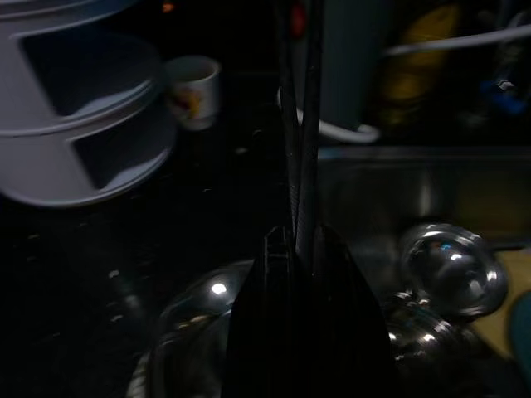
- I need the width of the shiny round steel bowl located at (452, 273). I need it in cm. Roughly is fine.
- 16 cm
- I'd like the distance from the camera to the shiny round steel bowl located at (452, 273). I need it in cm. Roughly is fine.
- 56 cm
